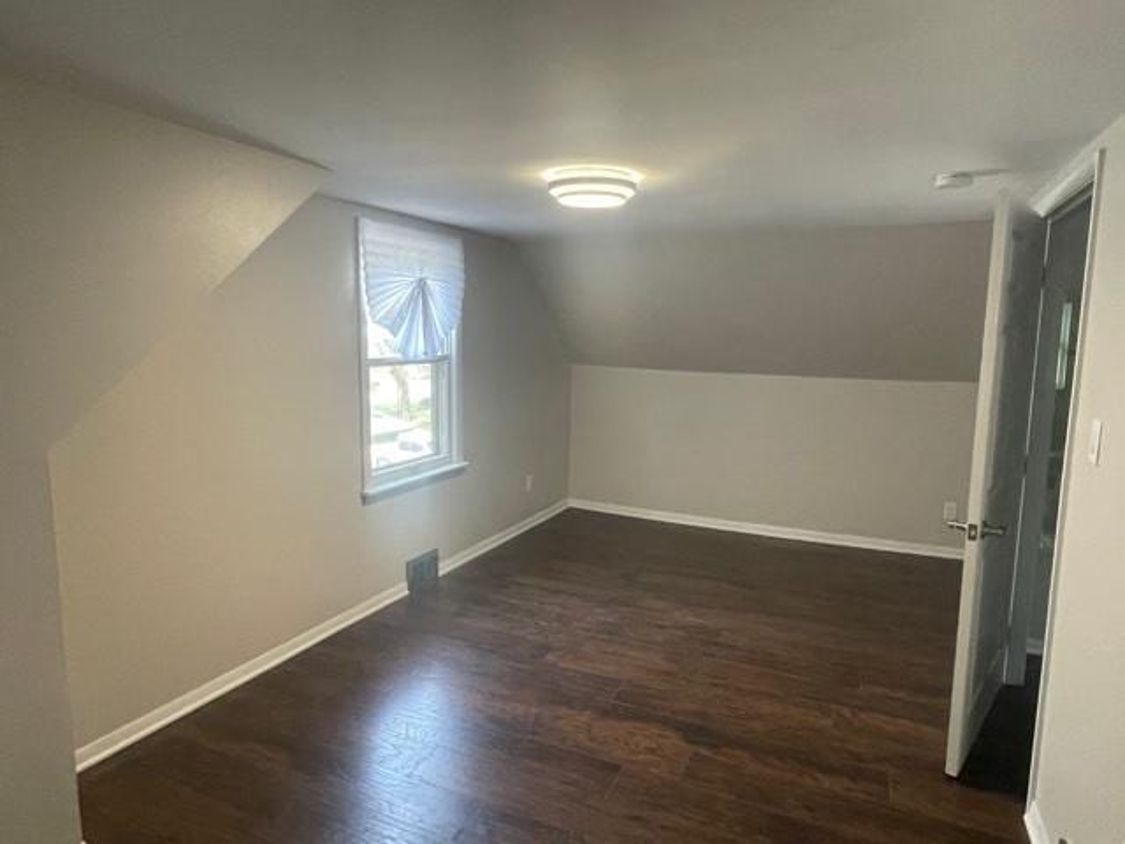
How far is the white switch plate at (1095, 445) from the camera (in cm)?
177.7
